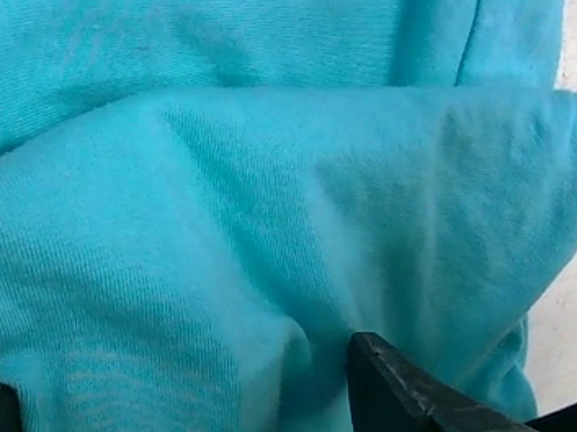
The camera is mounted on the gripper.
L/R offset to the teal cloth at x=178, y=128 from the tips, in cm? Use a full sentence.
The left/right displacement of the teal cloth relative to the tool tip is 0.5 centimeters left.
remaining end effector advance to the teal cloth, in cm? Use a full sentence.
The axial distance from the jaws to the teal cloth is 1.8 centimeters.
